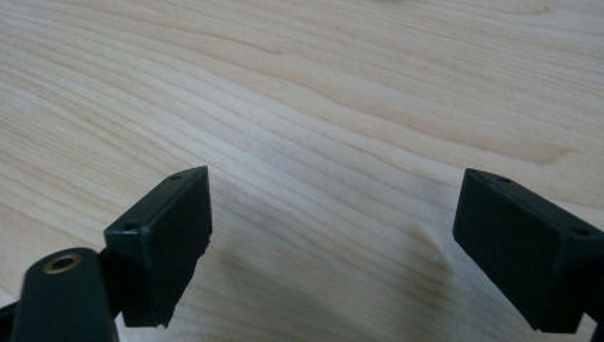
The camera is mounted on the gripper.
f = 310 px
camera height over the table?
110 millimetres
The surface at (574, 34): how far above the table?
0 millimetres
